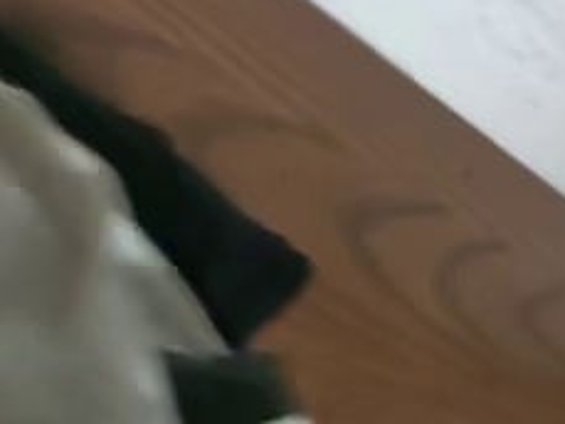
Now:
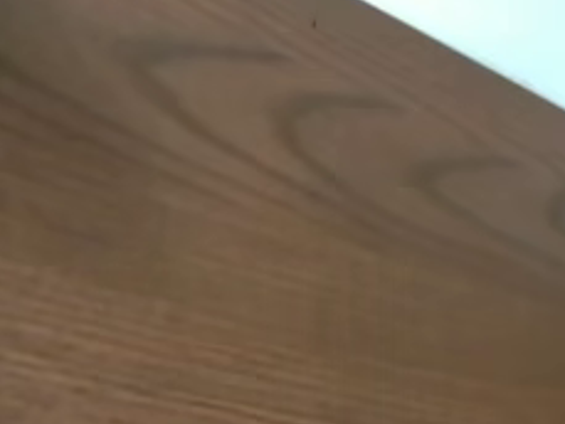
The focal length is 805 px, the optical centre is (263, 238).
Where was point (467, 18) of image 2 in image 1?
out of view
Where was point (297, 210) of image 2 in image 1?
[449, 360]
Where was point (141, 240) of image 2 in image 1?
[352, 407]
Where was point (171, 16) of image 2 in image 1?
[375, 177]
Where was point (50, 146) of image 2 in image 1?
[295, 324]
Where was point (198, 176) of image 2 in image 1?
[389, 337]
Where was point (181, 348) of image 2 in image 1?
out of view
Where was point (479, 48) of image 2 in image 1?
out of view
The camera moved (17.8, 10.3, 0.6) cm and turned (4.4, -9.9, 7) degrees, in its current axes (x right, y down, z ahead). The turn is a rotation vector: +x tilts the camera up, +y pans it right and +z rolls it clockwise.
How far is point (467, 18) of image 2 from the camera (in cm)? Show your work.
Same point in image 1: out of view, so can't triangulate
Depth by eye ~ 51.7 cm
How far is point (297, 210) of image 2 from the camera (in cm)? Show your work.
Same point in image 1: (449, 360)
Lens distortion: small
With the camera's turn undone = (449, 360) rotated by (-4.4, 9.9, -7) degrees = (626, 399)
Disparity in x = 626 - 297 = 329 px
Pixels from centre = 626 - 263 = 363 px
Depth = (focal length * move right - pixels from centre * move ahead) / disparity = (805 * 17.8 - 363 * 0.6) / 329 = (14329 - 217.8) / 329 = 14111.2 / 329 = 42.9 cm
